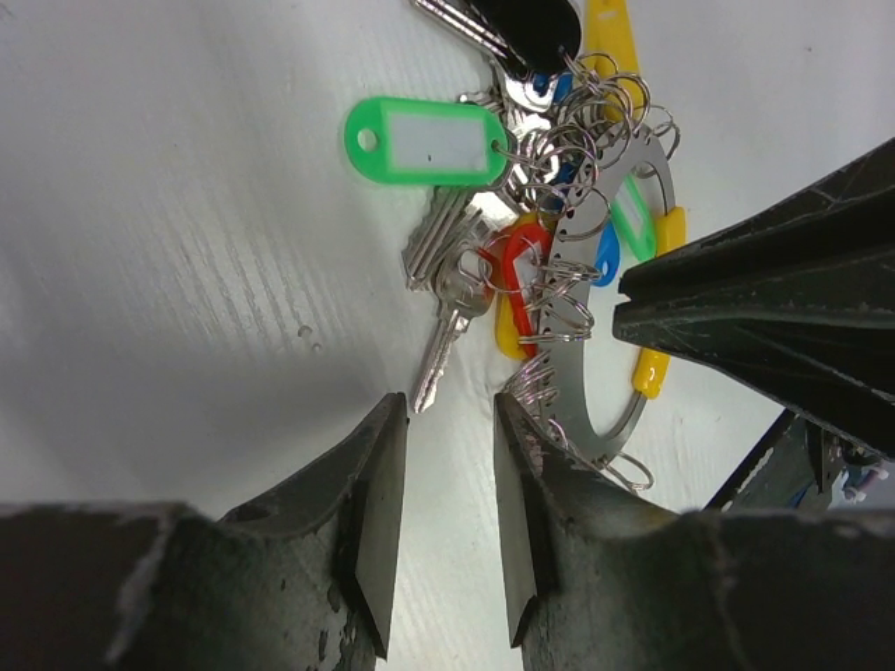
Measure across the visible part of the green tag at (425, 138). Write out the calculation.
Physical size ≈ 2.2 cm
Edge pixels: (422, 183), (429, 101)
Apparent size = √((429 − 422)² + (183 − 101)²) = 82 px
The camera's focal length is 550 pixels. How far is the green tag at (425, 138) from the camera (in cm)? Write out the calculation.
Distance = focal length × physical size / apparent size = 550 × 2.2 / 82 = 14.8 cm
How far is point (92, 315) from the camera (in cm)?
10.7
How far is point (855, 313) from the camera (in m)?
0.100
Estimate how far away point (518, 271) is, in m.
0.169
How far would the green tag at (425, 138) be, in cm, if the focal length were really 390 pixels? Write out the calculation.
Distance = focal length × physical size / apparent size = 390 × 2.2 / 82 = 10.5 cm
